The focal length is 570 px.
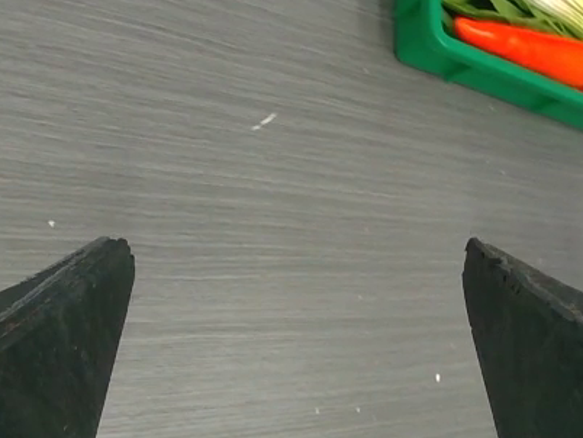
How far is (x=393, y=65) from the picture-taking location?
483 millimetres

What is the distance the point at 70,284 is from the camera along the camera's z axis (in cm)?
11.1

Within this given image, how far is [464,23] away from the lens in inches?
17.14

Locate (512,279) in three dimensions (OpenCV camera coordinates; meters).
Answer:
(0.045, 0.012, 0.114)

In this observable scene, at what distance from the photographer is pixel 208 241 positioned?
37.2 centimetres

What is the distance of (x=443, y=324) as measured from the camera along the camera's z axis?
46.3cm

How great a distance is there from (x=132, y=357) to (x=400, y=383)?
0.665 ft

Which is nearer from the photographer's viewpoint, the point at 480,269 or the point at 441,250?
the point at 480,269

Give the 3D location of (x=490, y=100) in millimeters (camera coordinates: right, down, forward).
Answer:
(195, -115, 543)

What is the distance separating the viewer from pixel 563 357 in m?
0.093

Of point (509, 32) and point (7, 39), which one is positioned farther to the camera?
point (509, 32)

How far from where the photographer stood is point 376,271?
0.438 metres

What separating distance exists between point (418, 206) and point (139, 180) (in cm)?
23.1

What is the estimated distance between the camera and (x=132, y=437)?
0.331 metres

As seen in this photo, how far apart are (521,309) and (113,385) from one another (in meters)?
0.274

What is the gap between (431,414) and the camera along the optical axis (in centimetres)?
44.3

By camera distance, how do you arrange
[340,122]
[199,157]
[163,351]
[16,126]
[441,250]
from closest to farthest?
1. [16,126]
2. [163,351]
3. [199,157]
4. [340,122]
5. [441,250]

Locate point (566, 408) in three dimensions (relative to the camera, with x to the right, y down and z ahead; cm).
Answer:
(4.5, 3.1, 9.3)

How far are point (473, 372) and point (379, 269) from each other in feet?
0.411

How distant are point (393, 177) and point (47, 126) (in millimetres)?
262

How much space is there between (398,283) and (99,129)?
0.246 metres

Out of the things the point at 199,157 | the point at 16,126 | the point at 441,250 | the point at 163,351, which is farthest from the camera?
the point at 441,250

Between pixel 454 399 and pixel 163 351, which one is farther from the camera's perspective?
pixel 454 399
